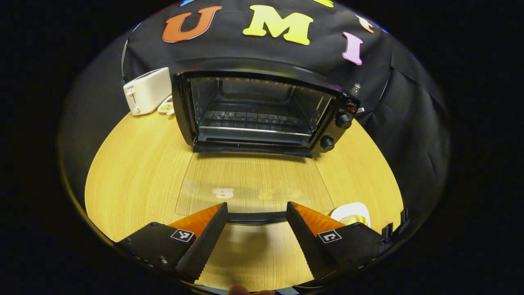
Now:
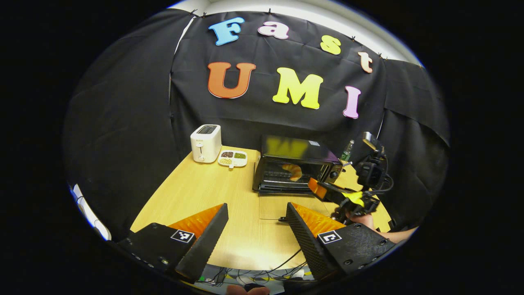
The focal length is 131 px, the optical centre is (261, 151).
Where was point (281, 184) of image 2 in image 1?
[239, 134]
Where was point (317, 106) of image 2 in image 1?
[306, 42]
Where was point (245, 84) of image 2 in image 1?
[206, 23]
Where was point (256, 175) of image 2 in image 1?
[183, 117]
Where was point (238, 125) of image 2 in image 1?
[197, 67]
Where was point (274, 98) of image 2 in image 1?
[245, 31]
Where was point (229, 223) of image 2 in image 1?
[145, 209]
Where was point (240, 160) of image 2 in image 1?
hidden
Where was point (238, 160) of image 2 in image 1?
hidden
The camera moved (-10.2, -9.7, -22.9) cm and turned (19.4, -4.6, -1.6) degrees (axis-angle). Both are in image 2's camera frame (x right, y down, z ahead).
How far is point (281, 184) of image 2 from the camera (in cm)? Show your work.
Same point in image 1: (239, 134)
Lens distortion: too large to triangulate
Depth by eye ≈ 48.7 cm
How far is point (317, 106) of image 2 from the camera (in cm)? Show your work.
Same point in image 1: (306, 42)
Lens distortion: too large to triangulate
Depth by eye ≈ 77.0 cm
